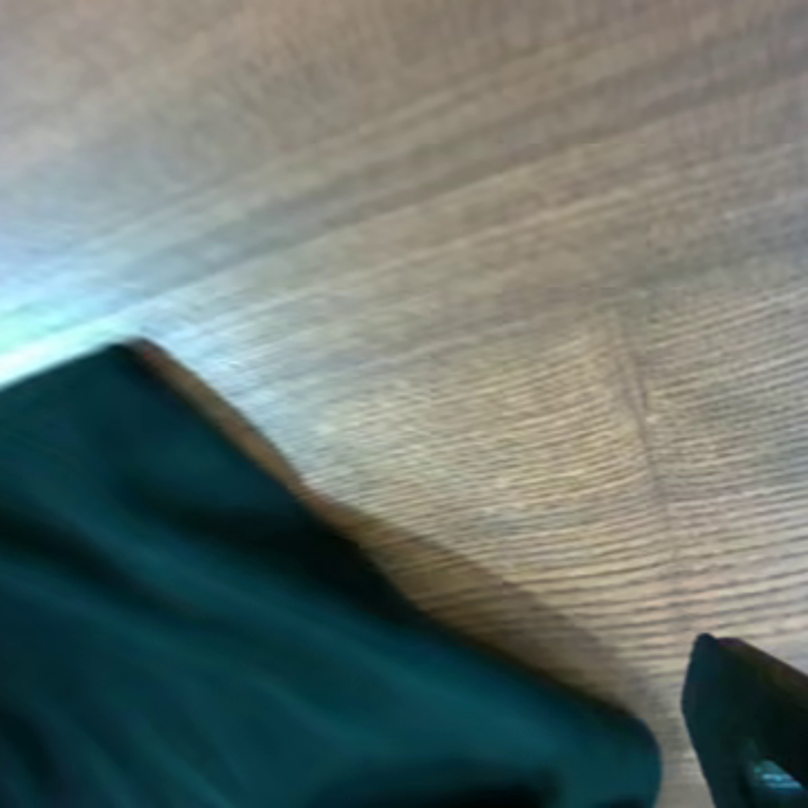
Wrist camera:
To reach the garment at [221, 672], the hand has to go left.
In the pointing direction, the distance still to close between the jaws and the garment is 0.113 m.
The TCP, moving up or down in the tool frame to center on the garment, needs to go 0.114 m down.
